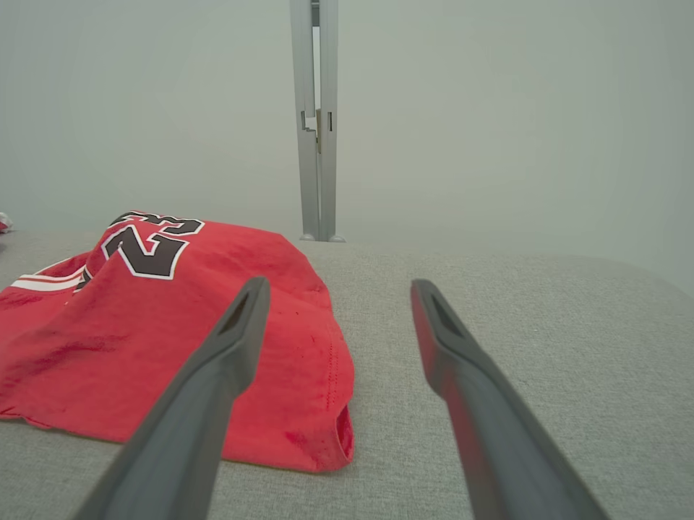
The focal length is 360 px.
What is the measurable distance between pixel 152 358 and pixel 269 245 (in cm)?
13.3

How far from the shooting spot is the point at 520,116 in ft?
2.164

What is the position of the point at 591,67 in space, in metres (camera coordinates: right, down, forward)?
(0.416, -0.328, 0.614)

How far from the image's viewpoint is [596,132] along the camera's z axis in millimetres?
663

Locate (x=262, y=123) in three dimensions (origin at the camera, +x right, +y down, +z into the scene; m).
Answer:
(-0.169, -0.273, 0.701)

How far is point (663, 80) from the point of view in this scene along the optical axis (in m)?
0.613

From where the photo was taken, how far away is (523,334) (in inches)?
12.92

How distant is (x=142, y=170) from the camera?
772mm

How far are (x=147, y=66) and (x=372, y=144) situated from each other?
1.534ft

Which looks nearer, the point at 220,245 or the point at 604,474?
the point at 604,474

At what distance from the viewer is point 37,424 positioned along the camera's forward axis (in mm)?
222

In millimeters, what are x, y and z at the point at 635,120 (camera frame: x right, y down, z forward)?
(514, -250, 647)

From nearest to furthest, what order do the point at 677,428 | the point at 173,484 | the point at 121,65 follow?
the point at 173,484
the point at 677,428
the point at 121,65

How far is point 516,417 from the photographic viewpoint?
0.066 meters

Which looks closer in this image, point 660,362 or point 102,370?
point 102,370

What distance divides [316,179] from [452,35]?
1.150 ft

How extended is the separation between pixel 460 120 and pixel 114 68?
0.685 metres

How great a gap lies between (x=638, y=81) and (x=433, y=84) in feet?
1.137

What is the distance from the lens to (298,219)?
0.797m

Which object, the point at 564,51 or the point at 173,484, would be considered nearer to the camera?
the point at 173,484

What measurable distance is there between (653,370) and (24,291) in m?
0.576

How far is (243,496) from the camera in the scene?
0.200 m

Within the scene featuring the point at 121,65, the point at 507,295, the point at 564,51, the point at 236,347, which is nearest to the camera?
the point at 236,347
